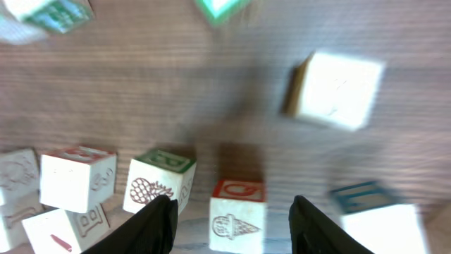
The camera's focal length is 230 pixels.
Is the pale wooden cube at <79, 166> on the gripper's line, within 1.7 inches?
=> nope
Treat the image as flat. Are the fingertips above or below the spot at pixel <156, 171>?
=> below
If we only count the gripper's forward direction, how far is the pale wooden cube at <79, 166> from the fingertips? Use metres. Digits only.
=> 0.040
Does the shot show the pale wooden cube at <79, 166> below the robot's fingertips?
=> nope
